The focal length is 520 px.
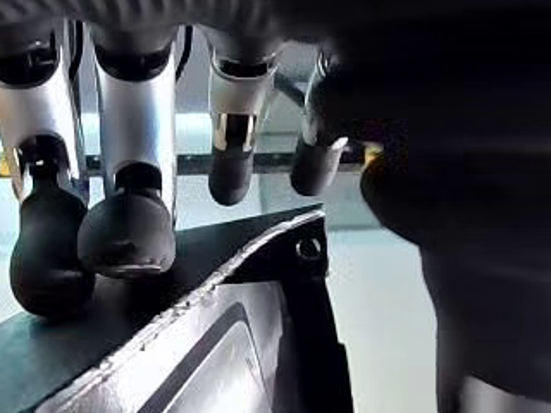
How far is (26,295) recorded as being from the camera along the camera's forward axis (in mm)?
114

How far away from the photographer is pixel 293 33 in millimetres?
71

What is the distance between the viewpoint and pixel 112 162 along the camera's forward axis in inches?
5.19

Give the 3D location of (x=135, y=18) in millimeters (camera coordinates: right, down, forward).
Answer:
(-21, -27, 81)

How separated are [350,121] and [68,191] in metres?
0.086

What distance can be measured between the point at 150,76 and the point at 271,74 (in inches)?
1.29

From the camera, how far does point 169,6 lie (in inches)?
3.03

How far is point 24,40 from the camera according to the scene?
101mm

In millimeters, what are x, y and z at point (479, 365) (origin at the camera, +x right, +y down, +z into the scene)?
(31, 24, 77)

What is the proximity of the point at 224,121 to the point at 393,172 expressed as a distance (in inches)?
3.65

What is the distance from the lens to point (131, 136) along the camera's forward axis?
0.128m

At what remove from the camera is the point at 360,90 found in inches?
2.65

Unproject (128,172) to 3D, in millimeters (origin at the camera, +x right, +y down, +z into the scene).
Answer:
(-37, -8, 130)

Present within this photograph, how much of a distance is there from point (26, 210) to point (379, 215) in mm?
89

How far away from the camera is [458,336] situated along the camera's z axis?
0.077m

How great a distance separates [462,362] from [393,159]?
0.113 ft

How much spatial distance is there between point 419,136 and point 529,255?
0.062 ft

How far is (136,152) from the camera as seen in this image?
130mm
